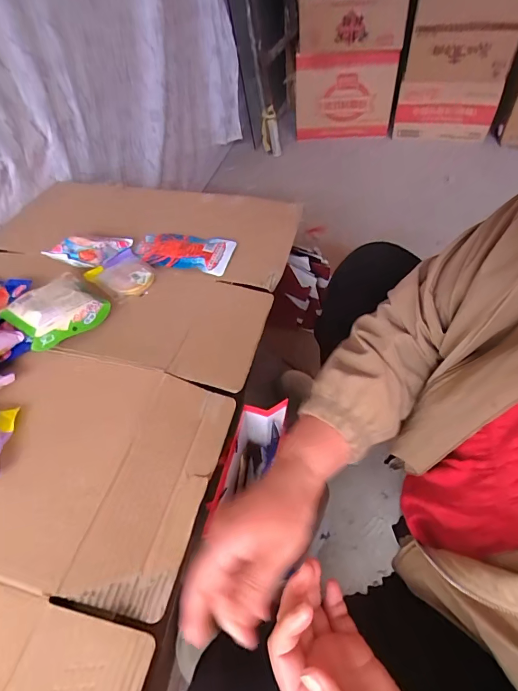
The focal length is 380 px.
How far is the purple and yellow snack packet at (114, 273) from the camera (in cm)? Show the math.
Edge pixels: (83, 273), (155, 277)
True size ≈ 12.9 cm
Size in pixels = √((155 - 83)² + (277 - 273)²) = 72 px
Distance from the camera = focal length × true size / size in pixels = 380 × 12.9 / 72 = 68.1 cm
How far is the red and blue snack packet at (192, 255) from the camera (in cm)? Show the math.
Edge pixels: (137, 245), (230, 260)
True size ≈ 18.3 cm
Size in pixels = √((230 - 137)² + (260 - 245)²) = 94 px
Distance from the camera = focal length × true size / size in pixels = 380 × 18.3 / 94 = 74.0 cm
